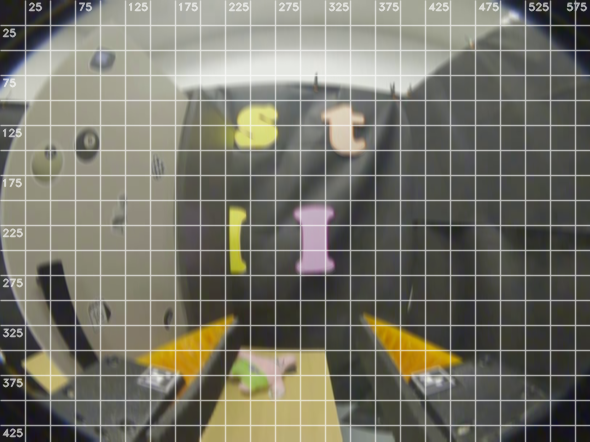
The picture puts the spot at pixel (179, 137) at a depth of 37.9 cm.
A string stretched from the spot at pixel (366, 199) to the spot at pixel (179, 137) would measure 62.9 cm.
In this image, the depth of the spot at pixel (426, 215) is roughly 72.2 cm.
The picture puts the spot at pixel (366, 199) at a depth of 79.6 cm.
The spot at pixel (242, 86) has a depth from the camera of 83.9 cm.
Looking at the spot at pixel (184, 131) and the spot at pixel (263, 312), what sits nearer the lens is the spot at pixel (184, 131).
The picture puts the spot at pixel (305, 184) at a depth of 81.0 cm.
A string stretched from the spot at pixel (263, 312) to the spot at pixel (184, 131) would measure 72.4 cm.
